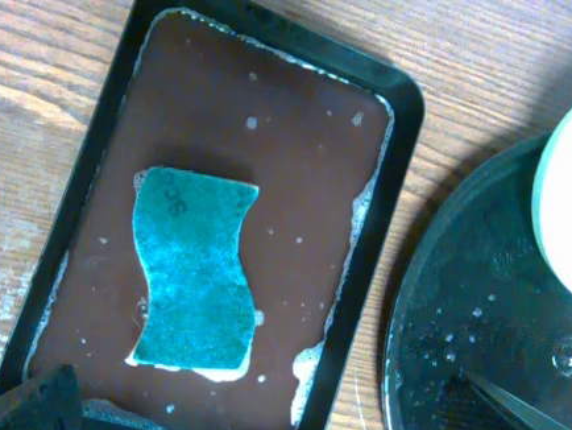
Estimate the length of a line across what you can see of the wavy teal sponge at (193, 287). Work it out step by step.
Real size ≈ 11.6 cm
Edges: (192, 368), (196, 174)
Size in pixels = sqrt((196 - 192)^2 + (368 - 174)^2) = 194 px
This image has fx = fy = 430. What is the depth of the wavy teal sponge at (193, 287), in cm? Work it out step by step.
Depth = focal length * real size / size in pixels = 430 * 11.6 / 194 = 25.7 cm
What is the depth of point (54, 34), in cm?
26.5
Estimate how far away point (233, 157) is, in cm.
28.2
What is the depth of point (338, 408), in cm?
30.5
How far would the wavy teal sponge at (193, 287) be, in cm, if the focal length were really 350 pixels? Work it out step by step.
Depth = focal length * real size / size in pixels = 350 * 11.6 / 194 = 20.9 cm
